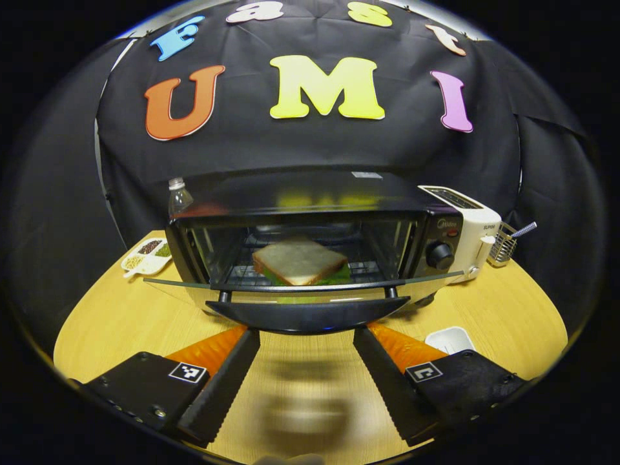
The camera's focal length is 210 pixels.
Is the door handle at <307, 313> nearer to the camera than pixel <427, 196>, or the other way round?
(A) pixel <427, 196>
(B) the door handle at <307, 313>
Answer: (B) the door handle at <307, 313>
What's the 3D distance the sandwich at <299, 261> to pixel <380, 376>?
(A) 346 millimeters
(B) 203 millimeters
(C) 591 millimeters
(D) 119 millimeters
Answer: (B) 203 millimeters
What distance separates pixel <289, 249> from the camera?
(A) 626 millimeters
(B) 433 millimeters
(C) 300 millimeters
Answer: (C) 300 millimeters
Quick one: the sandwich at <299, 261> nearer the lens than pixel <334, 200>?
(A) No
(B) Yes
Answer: (A) No
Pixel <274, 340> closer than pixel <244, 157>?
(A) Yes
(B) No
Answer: (A) Yes
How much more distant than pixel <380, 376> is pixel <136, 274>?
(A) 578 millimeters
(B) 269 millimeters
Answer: (B) 269 millimeters
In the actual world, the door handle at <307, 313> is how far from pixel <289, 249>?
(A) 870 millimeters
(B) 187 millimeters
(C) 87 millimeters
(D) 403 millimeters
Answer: (B) 187 millimeters
